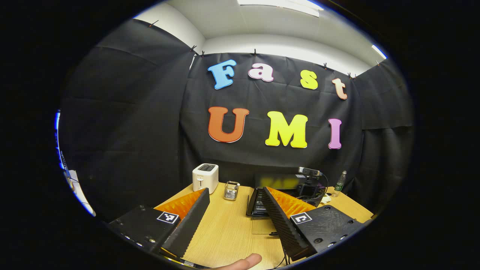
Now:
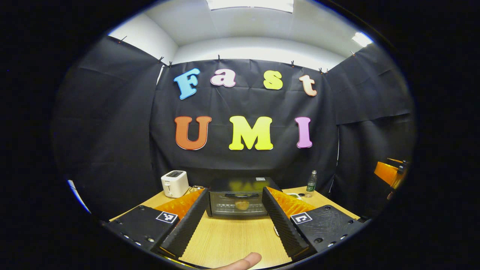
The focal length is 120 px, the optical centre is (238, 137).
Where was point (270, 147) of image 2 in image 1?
[305, 145]
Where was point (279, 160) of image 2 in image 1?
[311, 159]
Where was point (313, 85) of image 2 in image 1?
[344, 89]
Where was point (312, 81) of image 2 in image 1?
[343, 85]
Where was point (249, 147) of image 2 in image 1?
[284, 143]
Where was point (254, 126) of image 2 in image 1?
[290, 123]
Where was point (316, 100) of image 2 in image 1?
[346, 103]
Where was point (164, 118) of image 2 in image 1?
[197, 107]
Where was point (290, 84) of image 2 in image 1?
[324, 85]
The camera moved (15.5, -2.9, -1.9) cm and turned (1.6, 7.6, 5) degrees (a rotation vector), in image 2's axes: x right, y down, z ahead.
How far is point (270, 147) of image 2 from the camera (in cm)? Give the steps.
In image 1: (305, 145)
Lens distortion: too large to triangulate
Depth ≈ 89.0 cm
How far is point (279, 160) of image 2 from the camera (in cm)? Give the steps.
In image 1: (311, 159)
Lens distortion: too large to triangulate
Depth ≈ 86.4 cm
